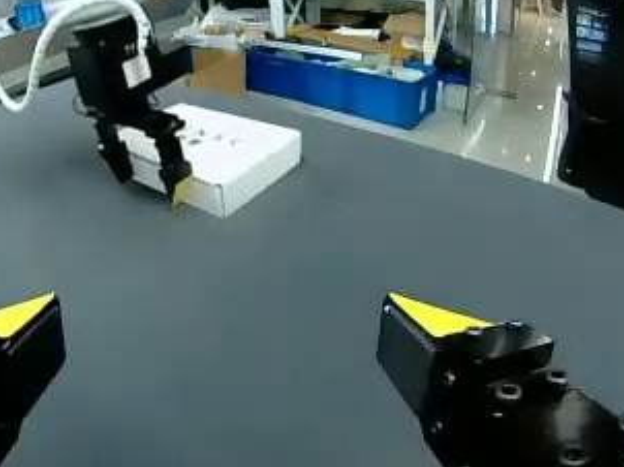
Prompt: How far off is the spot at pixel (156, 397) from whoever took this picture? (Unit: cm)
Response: Roughly 25.9 centimeters from the viewpoint.

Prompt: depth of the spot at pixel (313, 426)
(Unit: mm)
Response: Maybe 251 millimeters.

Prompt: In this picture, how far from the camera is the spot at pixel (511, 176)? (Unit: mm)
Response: About 479 millimeters.

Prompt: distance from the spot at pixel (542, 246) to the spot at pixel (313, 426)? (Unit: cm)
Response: About 27.0 centimeters.

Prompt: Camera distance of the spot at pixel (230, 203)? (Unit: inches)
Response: 16.7 inches.

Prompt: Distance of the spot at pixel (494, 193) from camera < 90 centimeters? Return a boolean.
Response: true

